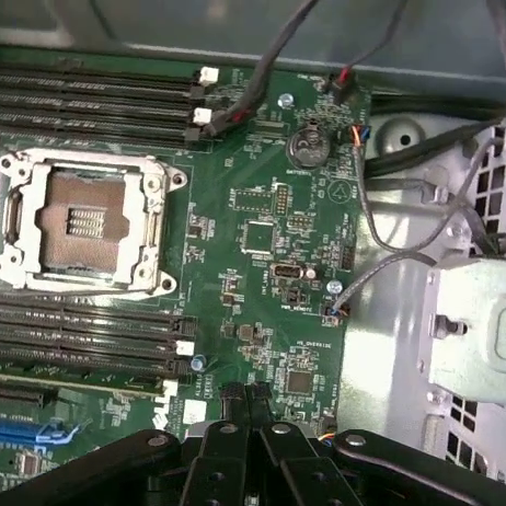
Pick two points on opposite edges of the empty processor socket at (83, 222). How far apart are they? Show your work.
True span ~ 8.4 cm
Opposite edges: (6, 216), (162, 229)
Span in pixels = sqrt((162 - 6)**2 + (229 - 216)**2) = 157 px
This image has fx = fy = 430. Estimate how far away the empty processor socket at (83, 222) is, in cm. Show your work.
Distance = focal length * true span / span in pixels = 430 * 8.4 / 157 = 23.0 cm
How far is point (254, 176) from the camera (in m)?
0.229
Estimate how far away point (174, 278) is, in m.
0.230
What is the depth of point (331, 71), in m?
0.223
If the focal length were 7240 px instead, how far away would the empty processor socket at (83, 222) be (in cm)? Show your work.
Distance = focal length * true span / span in pixels = 7240 * 8.4 / 157 = 387.4 cm
